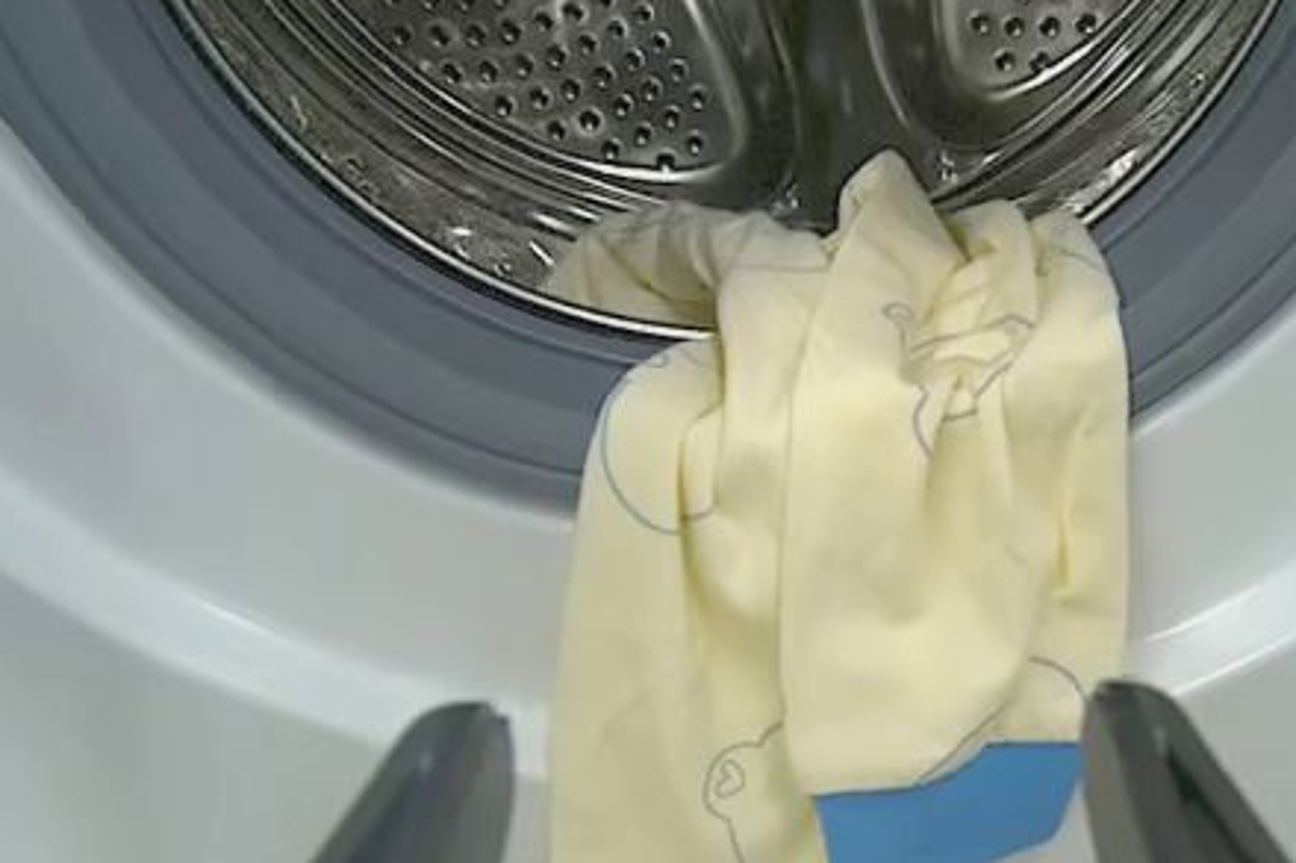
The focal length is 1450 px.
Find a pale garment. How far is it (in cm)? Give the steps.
Location: (846, 596)
Edge pixels: (564, 661), (1117, 661)
Span in the image = 1117 - 564 = 553 px
Actual span: about 14.0 cm
Distance = focal length * actual span / span in the image = 1450 * 14.0 / 553 = 36.7 cm
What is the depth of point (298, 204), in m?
0.32
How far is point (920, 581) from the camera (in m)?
0.35
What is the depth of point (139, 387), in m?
0.33
